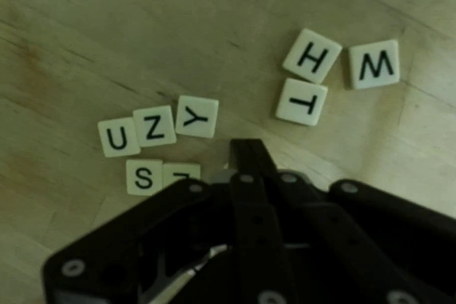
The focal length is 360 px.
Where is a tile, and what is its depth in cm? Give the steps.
Pixel: (315, 51)
Edge pixels: (300, 76), (324, 36)
Apparent size = √((324 − 300)² + (76 − 36)²) = 47 px
Real size ≈ 1.9 cm
Distance = focal length × real size ÷ apparent size = 360 × 1.9 ÷ 47 = 14.6 cm
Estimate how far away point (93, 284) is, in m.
0.084
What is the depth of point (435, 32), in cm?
15.4
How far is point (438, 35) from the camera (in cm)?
15.4
